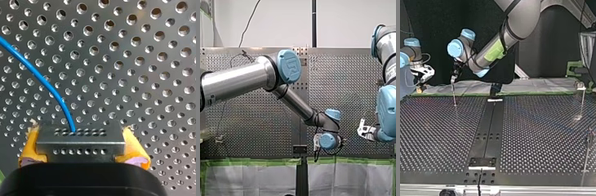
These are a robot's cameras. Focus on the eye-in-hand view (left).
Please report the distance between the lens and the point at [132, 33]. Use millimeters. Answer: around 227 mm
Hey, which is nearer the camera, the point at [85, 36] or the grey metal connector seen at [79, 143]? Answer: the grey metal connector seen at [79, 143]
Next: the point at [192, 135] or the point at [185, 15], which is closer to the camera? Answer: the point at [185, 15]
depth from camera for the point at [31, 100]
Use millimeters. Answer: around 286 mm
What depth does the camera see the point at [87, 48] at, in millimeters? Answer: around 240 mm
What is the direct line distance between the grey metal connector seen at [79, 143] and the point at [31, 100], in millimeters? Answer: around 196 mm
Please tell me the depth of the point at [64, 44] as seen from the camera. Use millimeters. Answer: around 241 mm
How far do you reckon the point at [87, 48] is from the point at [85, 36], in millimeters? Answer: around 12 mm
